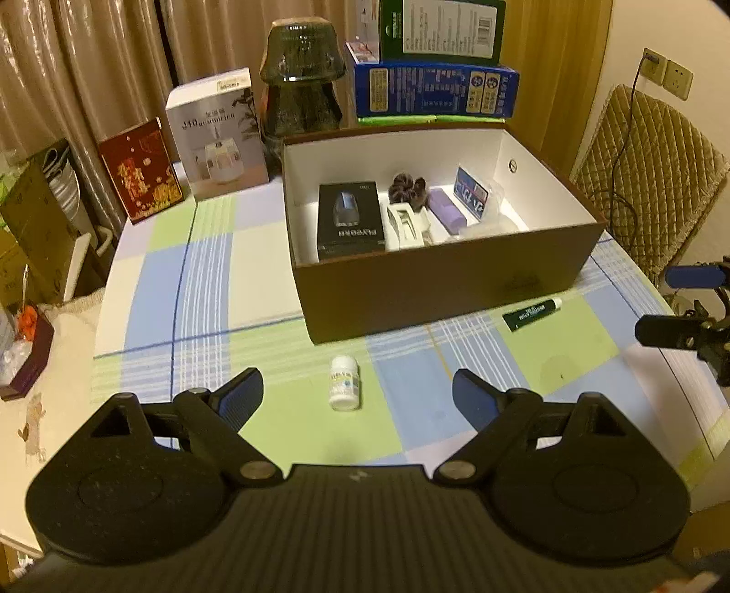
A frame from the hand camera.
If the white clip and the dark green tube were accidentally swapped, on which side of the white clip would the dark green tube then be, left or right?
A) left
B) right

A) left

Suppose a tracker confused the two and placed the white clip at the dark green tube's location. In the image, is its error toward the left or right?
A) right
B) left

A) right

If objects in the photo were listed from top to bottom, which of the dark scrunchie or the dark green tube would come later?
A) the dark scrunchie
B) the dark green tube

B) the dark green tube

